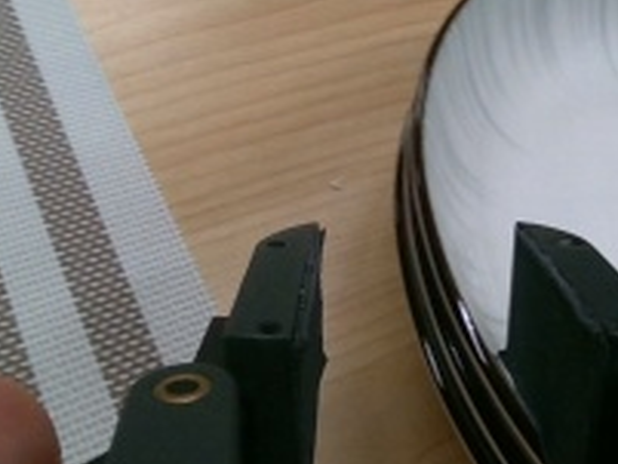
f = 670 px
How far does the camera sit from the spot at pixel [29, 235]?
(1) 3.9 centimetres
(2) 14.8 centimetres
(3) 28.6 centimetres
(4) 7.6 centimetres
(2) 14.8 centimetres
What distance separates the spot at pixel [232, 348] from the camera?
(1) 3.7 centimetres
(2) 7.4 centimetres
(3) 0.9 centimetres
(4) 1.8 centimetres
(2) 7.4 centimetres
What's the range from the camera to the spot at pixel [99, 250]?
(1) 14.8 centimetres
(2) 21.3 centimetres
(1) 14.8 centimetres
